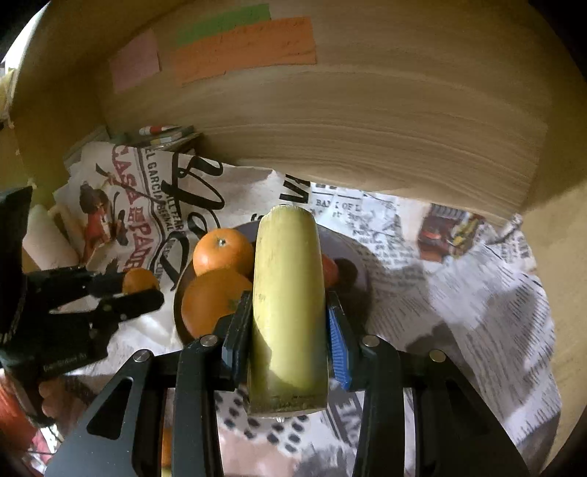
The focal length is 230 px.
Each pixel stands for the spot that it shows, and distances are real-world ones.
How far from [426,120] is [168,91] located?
0.37m

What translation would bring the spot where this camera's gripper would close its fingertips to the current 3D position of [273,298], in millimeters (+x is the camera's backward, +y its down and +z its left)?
(34, -13, 7)

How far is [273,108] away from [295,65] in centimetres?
6.7

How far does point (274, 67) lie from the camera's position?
0.21m

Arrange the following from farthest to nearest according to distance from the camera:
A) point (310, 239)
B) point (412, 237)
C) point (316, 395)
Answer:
1. point (412, 237)
2. point (310, 239)
3. point (316, 395)

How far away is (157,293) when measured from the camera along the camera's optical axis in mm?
150

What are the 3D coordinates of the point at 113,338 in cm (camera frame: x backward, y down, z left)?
(-19.0, 11.2, 20.3)

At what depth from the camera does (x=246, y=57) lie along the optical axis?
0.21 m

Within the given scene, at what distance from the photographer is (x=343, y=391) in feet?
0.50

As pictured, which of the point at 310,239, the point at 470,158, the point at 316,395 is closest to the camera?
the point at 316,395

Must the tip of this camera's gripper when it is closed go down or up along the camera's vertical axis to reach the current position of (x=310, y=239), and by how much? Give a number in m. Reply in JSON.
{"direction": "up", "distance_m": 0.038}

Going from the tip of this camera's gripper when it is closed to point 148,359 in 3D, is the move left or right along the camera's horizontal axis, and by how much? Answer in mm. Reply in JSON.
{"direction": "left", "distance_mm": 51}

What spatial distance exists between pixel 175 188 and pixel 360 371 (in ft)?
0.91

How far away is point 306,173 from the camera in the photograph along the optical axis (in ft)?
1.00

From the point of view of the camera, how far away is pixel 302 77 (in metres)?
0.21

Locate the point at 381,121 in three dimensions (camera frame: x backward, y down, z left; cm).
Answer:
(-22.0, -14.1, -10.9)

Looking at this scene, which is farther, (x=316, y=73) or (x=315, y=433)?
(x=316, y=73)

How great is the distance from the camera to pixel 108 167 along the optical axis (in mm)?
234

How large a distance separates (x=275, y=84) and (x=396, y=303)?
0.28 metres

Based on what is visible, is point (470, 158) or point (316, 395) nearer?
point (316, 395)

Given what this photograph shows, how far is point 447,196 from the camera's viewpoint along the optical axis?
0.25 m

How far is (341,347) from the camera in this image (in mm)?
77

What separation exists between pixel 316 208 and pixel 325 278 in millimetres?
142

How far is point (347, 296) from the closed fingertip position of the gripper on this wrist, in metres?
0.10

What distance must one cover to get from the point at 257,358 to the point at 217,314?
78 millimetres

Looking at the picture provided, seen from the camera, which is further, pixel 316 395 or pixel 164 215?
pixel 164 215

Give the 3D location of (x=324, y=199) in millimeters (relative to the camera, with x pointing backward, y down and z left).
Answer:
(-312, -61, -53)
